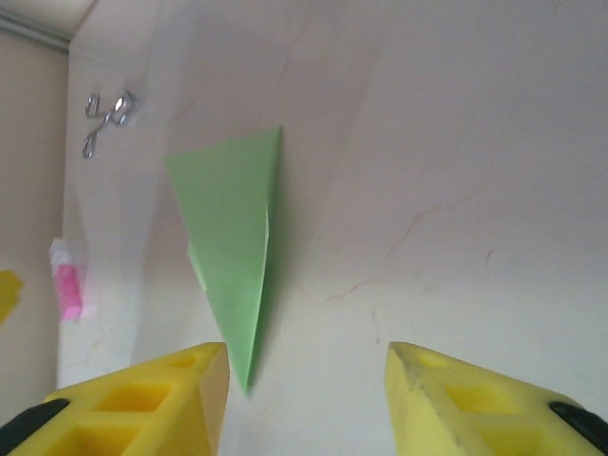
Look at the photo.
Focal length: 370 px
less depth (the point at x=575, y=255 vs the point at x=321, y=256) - The point at x=575, y=255
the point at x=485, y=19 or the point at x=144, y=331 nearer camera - The point at x=485, y=19
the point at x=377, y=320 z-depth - 22.3 centimetres
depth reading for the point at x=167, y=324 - 39.6 centimetres
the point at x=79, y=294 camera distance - 59.7 centimetres
